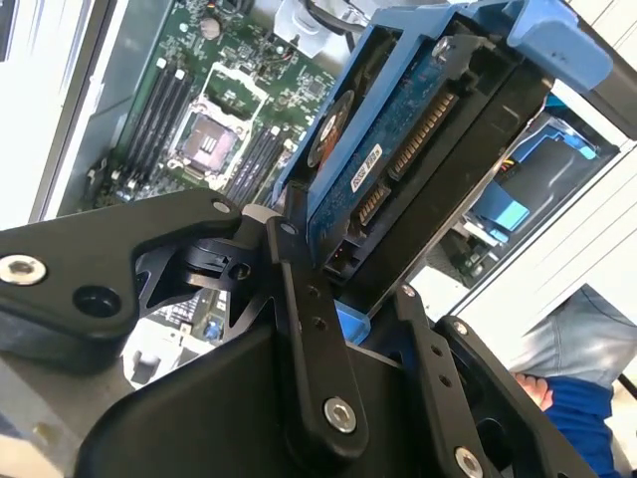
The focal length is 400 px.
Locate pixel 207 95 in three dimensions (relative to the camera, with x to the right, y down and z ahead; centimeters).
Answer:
(-12.4, -16.1, 44.6)

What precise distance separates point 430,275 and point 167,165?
0.34 metres

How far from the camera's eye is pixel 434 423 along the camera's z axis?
75 millimetres

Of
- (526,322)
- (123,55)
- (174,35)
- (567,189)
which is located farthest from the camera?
(526,322)

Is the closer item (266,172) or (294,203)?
(294,203)

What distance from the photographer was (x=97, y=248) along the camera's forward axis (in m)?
0.07

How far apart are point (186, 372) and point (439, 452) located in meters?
0.05

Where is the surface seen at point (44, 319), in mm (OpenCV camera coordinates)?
(-41, 12, 59)

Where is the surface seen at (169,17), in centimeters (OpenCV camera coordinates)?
(-15.4, -23.0, 40.9)

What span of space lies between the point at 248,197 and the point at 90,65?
0.24 meters

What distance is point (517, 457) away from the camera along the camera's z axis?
3.41 inches

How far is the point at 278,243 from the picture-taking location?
10.6 cm

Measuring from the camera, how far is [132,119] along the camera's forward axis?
0.46m

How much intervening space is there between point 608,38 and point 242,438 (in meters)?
0.58

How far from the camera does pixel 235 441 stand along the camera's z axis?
0.06 m

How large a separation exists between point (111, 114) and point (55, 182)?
0.323ft

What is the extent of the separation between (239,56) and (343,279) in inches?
15.25

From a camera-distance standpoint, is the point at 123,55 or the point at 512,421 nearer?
the point at 512,421

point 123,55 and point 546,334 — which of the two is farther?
point 546,334

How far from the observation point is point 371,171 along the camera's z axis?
112 mm

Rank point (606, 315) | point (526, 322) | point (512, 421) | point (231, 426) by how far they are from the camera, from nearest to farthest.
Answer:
point (231, 426) → point (512, 421) → point (526, 322) → point (606, 315)

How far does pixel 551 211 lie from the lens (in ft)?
1.24

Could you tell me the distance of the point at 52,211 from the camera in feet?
1.20
